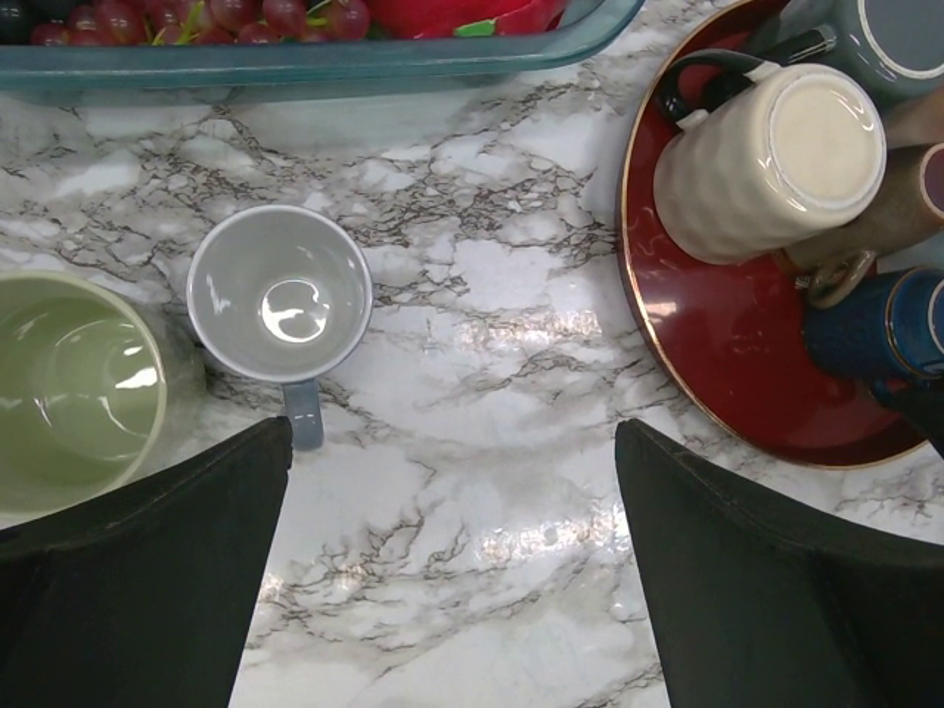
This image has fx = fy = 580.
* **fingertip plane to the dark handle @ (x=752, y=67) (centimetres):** 22
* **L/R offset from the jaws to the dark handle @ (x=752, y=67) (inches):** right by 6
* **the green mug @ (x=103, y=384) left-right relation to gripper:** left
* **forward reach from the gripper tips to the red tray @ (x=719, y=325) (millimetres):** 168
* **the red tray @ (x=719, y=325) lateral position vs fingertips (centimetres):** right by 16
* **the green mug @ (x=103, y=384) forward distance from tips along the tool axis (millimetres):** 90
